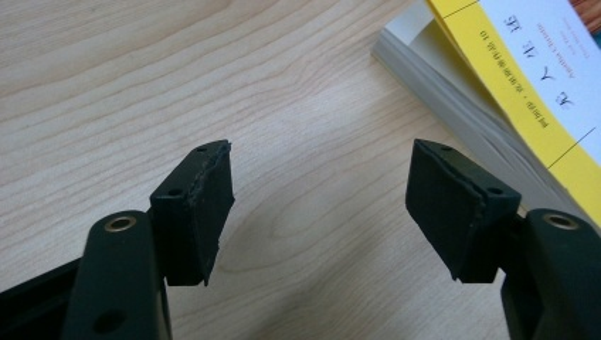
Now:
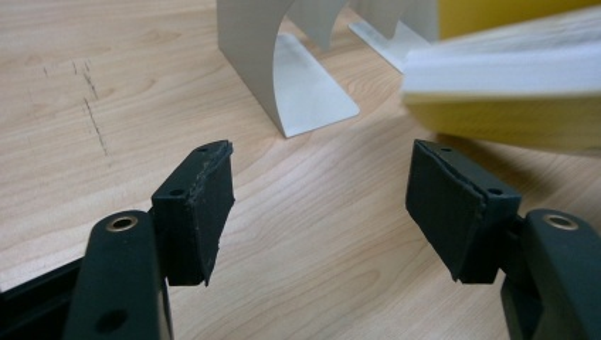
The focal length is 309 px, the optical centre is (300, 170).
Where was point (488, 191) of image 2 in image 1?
on the gripper
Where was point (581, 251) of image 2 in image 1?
on the gripper
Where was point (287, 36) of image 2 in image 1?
out of view
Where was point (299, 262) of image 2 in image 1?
[358, 110]
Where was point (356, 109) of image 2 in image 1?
out of view
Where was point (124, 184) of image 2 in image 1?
[117, 31]
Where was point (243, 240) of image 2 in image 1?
[280, 87]
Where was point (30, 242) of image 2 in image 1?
[9, 100]
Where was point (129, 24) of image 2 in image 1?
out of view
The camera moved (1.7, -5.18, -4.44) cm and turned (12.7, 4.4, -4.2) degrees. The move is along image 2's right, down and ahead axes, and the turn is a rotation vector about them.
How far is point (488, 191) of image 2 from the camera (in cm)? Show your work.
Same point in image 1: it moves with the camera, so can't triangulate
Estimated depth ≈ 7.0 cm
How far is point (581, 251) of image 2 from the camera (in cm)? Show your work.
Same point in image 1: it moves with the camera, so can't triangulate
Estimated depth ≈ 5.7 cm
